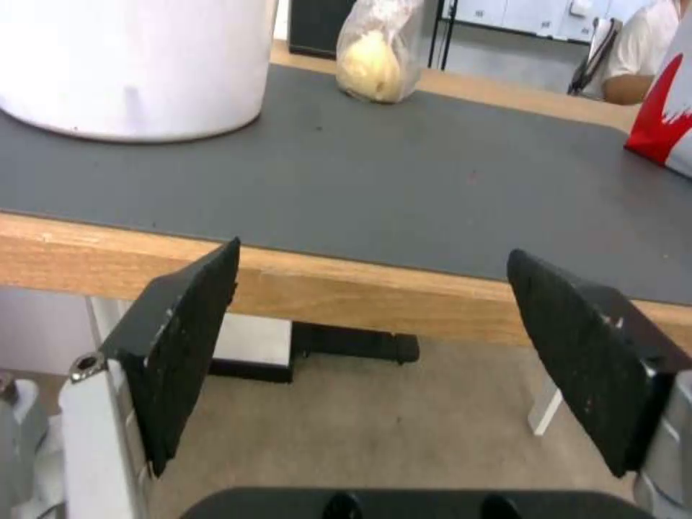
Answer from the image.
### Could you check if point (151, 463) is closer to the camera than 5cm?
nope

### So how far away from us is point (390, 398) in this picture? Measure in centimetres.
about 112.7cm

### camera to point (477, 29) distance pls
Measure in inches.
about 108.6in

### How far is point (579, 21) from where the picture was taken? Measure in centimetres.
about 267.1cm

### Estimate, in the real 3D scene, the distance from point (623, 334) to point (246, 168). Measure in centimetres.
about 22.8cm

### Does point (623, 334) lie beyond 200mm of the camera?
nope

